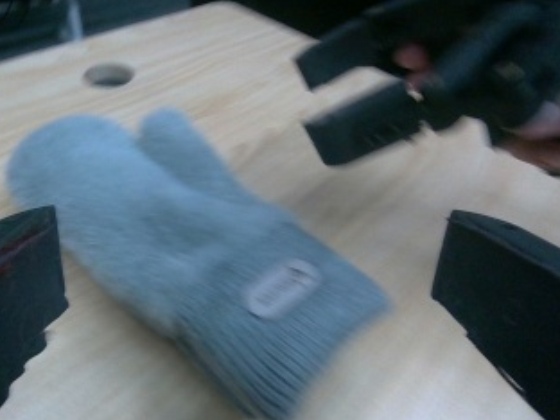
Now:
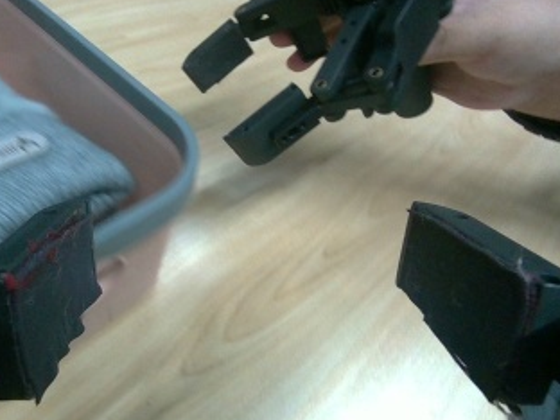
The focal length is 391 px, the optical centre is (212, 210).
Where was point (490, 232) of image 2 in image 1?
on the gripper
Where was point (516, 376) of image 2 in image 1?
on the gripper
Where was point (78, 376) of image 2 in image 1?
out of view
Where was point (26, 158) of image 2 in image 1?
moved
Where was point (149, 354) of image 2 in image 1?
out of view
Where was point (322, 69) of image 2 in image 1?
moved
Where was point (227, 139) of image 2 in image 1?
moved
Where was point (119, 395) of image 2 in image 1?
out of view
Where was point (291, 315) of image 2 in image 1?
out of view
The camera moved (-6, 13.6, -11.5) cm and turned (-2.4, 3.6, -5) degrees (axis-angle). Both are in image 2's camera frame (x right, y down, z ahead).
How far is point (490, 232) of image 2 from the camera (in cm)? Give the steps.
In image 1: it moves with the camera, so can't triangulate
Estimated depth ≈ 7.9 cm
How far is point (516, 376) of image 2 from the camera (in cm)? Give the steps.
In image 1: it moves with the camera, so can't triangulate
Estimated depth ≈ 6.7 cm
